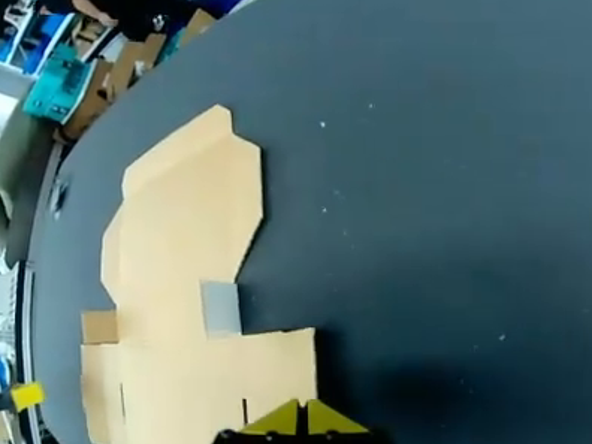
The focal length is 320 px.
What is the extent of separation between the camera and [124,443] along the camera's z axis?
0.846ft

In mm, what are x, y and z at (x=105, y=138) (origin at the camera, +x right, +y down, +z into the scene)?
(-354, -174, 501)

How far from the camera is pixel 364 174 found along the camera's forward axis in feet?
0.653

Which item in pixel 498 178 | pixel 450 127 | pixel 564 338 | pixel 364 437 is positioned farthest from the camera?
pixel 450 127

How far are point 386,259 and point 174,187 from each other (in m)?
0.228

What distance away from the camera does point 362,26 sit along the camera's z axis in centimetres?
24.4

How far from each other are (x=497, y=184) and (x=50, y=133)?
7.807ft

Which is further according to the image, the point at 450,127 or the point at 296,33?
the point at 296,33

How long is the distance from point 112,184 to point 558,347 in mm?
519

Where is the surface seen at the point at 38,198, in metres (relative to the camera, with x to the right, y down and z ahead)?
(-1.707, -0.258, 1.574)

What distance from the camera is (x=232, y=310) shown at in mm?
215

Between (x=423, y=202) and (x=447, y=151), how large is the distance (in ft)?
0.123

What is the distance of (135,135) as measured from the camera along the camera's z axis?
412 millimetres

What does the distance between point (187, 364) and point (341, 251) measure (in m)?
0.161

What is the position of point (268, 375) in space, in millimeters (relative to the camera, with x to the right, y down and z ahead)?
(-19, 102, 190)

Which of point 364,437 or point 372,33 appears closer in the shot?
point 364,437

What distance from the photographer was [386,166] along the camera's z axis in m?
0.192

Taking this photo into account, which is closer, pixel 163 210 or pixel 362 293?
pixel 362 293

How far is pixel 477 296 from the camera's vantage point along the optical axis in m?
0.142

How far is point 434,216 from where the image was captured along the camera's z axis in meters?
0.168

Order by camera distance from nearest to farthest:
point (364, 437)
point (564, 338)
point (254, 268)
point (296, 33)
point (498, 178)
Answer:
1. point (364, 437)
2. point (564, 338)
3. point (498, 178)
4. point (254, 268)
5. point (296, 33)

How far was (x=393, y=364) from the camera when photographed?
6.06 inches

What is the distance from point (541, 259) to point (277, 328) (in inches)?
6.65
